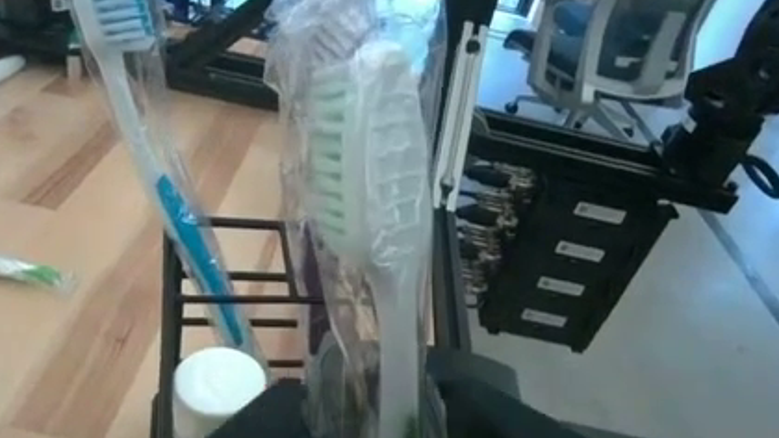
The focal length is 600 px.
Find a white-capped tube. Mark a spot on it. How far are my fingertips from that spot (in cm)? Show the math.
Where the fingertips would meet: pixel (382, 398), depth ≈ 11.0 cm
White-capped tube: pixel (219, 385), depth ≈ 14.2 cm
Forward = object depth - fingertip depth = 14.2 - 11.0 = 3.2 cm
Right of the fingertips ≈ -3.5 cm
Down from the fingertips ≈ 0.3 cm
Total distance = √(forward² + right² + down²) = √(3.2² + (-3.5)² + 0.3²) = 4.8 cm
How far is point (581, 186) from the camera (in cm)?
53.6
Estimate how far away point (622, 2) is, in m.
1.942
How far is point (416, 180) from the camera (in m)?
0.087
